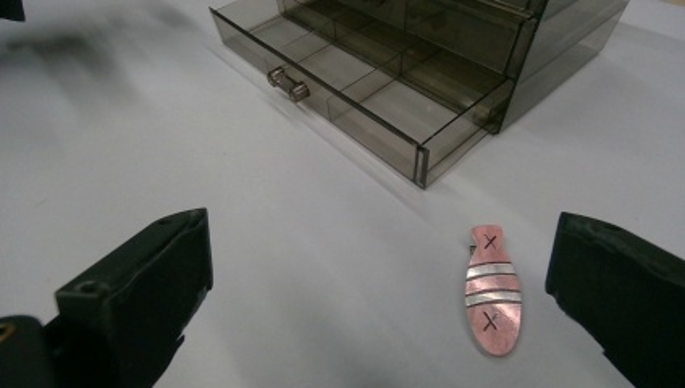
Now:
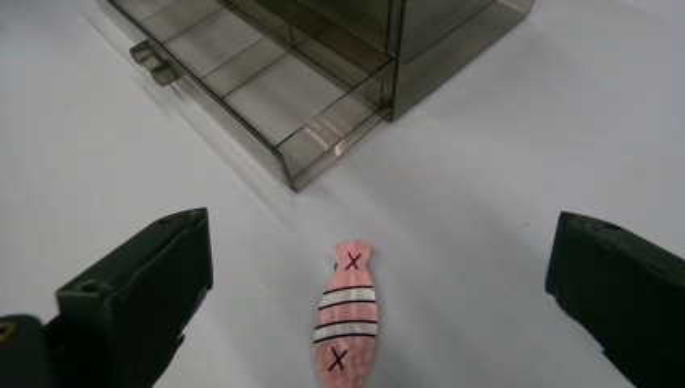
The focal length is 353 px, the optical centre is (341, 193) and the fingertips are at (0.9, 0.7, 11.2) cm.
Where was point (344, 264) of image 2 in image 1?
[483, 244]
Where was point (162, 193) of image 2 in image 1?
[304, 188]
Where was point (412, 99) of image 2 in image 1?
[513, 117]
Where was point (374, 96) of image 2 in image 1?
[480, 113]
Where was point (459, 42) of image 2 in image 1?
[553, 71]
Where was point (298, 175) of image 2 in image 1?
[427, 173]
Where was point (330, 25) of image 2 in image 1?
[437, 53]
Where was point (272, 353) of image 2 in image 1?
[427, 317]
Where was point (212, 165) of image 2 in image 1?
[344, 167]
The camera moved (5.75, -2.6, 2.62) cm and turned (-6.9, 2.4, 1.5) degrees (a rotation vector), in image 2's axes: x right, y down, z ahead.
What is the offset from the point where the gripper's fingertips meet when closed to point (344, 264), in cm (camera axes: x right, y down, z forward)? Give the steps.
In image 1: (483, 244)
Lens distortion: small
With the camera's turn undone = (483, 244) rotated by (6.9, -2.4, -1.5) degrees = (466, 197)
Parallax in x = 466 - 344 = 122 px
Pixels from centre = 466 - 341 = 125 px
Depth = (focal length * move right - pixels from centre * move ahead) / parallax = (353 * 5.75 - 125 * 2.62) / 122 = (2029.75 - 327.5) / 122 = 1702.25 / 122 = 14.0 cm
Right of the camera = (x - centre x) * depth / focal length = (344 - 341) * 14.0 / 353 = 0.1 cm
Down from the camera = (y - centre y) * depth / focal length = (264 - 193) * 14.0 / 353 = 2.8 cm
Offset = (right, down, depth) - fingertips = (0.1, 2.8, 14.0) - (0.9, 0.7, 11.2) = (-0.8, 2.1, 2.8) cm
Would closing now pinch that exact spot? no
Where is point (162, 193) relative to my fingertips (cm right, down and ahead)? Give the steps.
In image 1: (304, 188)
Lens distortion: small
With the camera's turn undone = (304, 188) rotated by (6.9, -2.4, -1.5) degrees = (288, 146)
Parallax in x = 288 - 162 = 126 px
Pixels from centre = 288 - 341 = -53 px
Depth = (focal length * move right - pixels from centre * move ahead) / parallax = (353 * 5.75 - (-53) * 2.62) / 126 = (2029.75 - (-138.86)) / 126 = 2168.61 / 126 = 17.2 cm
Right of the camera = (x - centre x) * depth / focal length = (162 - 341) * 17.2 / 353 = -8.7 cm
Down from the camera = (y - centre y) * depth / focal length = (193 - 193) * 17.2 / 353 = 0.0 cm
Offset = (right, down, depth) - fingertips = (-8.7, 0.0, 17.2) - (0.9, 0.7, 11.2) = (-9.6, -0.7, 6.0) cm
Would closing now pinch that exact spot? no
